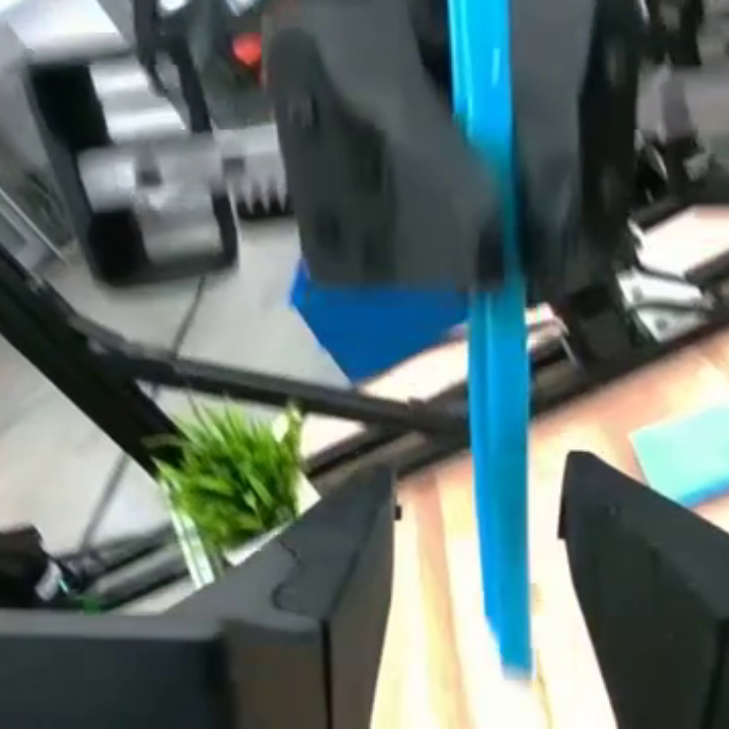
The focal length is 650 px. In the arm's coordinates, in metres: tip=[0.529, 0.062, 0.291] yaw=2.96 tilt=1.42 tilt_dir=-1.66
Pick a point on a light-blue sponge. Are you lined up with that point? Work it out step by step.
Light-blue sponge: at (723, 446)
Where the gripper would land if lowered vertically: below the image
Gap right in the image ≈ 0.069 m
Gap up in the image ≈ 0.246 m
Image right, in the arm's axes = (cos(yaw), sin(yaw)) = (cos(2.96), sin(2.96)) = (-0.984, 0.181)
Image up, in the arm's axes = (-sin(yaw), cos(yaw)) = (-0.181, -0.984)
Move = gap right × image right + gap up × image up = 0.069 × (-0.984, 0.181) + 0.246 × (-0.181, -0.984) = (-0.112, -0.230) m
New position = tip + move = (0.529, 0.062) + (-0.112, -0.230) = (0.417, -0.168) m
Length of the move = √((-0.112)² + (-0.230)²) = 0.256 m
Lined up (within 0.02 m)? 0.256 ≥ 0.02, so no
